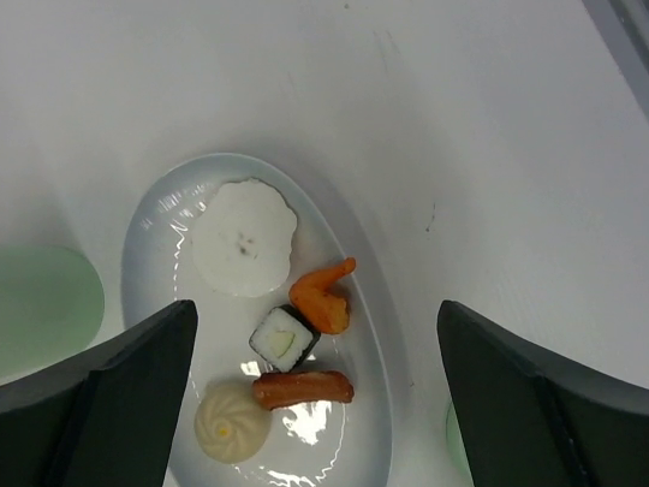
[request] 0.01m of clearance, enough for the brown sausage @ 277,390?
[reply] nope
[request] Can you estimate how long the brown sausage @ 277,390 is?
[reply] 0.075m
